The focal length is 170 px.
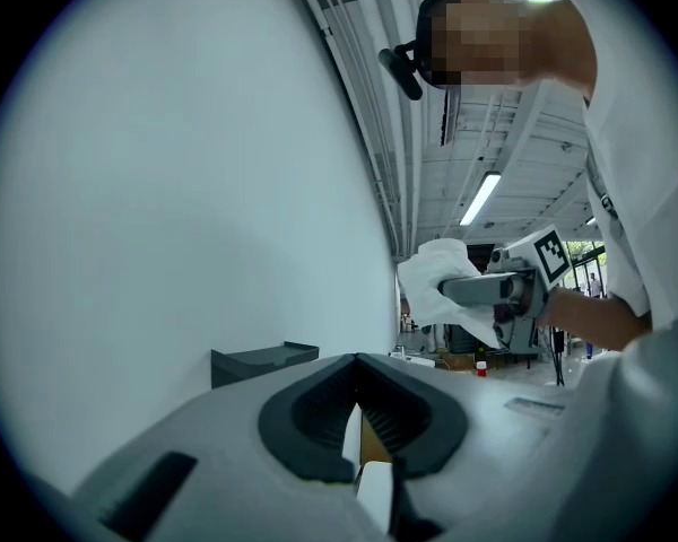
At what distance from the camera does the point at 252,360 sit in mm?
203

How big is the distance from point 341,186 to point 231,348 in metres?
0.79

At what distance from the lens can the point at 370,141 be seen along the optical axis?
1164 mm

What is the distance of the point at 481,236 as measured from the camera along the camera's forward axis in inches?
113.93

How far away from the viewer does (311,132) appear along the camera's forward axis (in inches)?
20.07

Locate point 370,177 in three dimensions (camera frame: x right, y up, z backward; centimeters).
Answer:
(30.0, 92.6, -155.2)

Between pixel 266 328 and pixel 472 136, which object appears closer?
pixel 266 328

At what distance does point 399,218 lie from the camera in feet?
8.15

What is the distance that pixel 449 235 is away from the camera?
10.331 ft

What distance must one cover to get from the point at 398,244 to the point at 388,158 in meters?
2.00

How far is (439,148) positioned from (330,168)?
4.686 ft

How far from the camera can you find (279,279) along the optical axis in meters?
0.36

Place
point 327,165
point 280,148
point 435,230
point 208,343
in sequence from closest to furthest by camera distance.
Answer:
1. point 208,343
2. point 280,148
3. point 327,165
4. point 435,230

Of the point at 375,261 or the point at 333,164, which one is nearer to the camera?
the point at 333,164

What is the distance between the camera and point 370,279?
1.24 meters

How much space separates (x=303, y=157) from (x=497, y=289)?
0.57m

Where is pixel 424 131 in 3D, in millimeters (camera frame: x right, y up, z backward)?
(711, 1201, -1120)

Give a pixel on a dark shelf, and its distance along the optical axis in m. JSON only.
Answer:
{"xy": [264, 358], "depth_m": 0.223}
